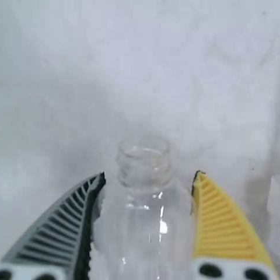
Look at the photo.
(1) How much distance separates the camera from point (77, 239)?
Solution: 9cm
(2) How much distance separates the camera from point (156, 68)?
Solution: 13cm
(3) How much distance separates the camera from point (70, 151)?
Solution: 14cm
(4) How much distance separates the camera from point (201, 114)?
Solution: 13cm
(5) How much distance separates the camera from point (264, 75)?
Solution: 13cm
(6) How much distance separates the camera from point (178, 49)?
Solution: 13cm
